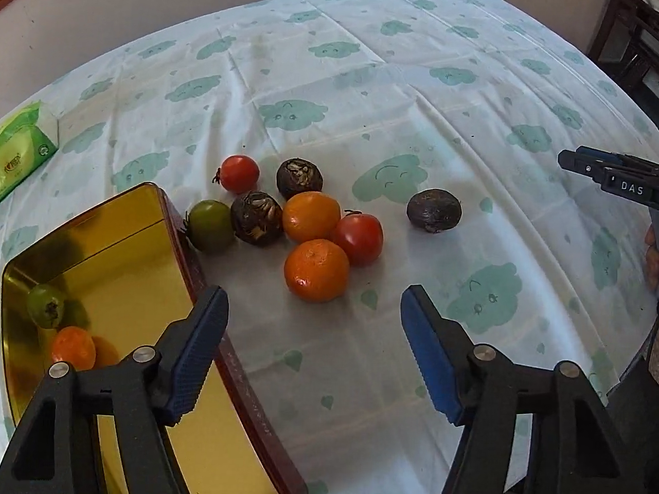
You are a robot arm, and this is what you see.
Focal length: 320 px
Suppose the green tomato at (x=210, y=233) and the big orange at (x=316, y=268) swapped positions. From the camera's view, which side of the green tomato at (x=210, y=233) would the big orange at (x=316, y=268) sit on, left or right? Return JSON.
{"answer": "left"}

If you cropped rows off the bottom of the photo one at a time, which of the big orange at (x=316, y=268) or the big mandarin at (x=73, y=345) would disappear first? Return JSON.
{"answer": "the big mandarin"}

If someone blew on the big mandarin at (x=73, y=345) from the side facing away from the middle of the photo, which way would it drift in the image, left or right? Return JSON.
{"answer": "right"}

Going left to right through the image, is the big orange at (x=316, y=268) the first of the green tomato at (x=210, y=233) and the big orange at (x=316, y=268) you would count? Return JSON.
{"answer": "no"}

